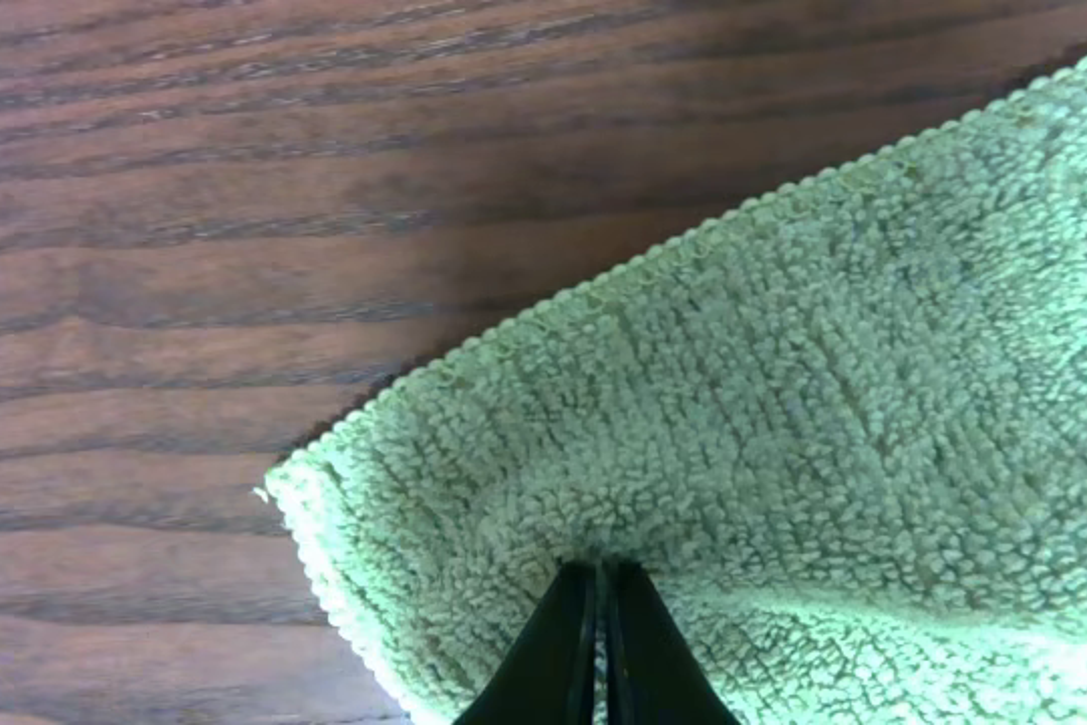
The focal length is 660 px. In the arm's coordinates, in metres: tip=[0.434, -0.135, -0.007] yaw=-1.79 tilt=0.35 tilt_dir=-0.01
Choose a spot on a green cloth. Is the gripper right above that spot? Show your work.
Green cloth: pixel (872, 411)
Going straight down, the gripper lands at: (590, 594)
Gap right in the picture: about 0.038 m
Gap up in the picture: about 0.028 m
Picture right, in the arm's axes = (cos(yaw), sin(yaw)) = (cos(-1.79), sin(-1.79)) = (-0.217, -0.976)
Picture up, in the arm's axes = (-sin(yaw), cos(yaw)) = (0.976, -0.217)
Move = gap right * picture right + gap up * picture up = 0.038 * (-0.217, -0.976) + 0.028 * (0.976, -0.217) = (0.019, -0.043) m
Target = tip + move = (0.434, -0.135) + (0.019, -0.043) = (0.453, -0.178) m
Distance to move = sqrt(0.019^2 + (-0.043)^2) = 0.047 m
Lined up (within 0.02 m)? 0.047 >= 0.02, so no
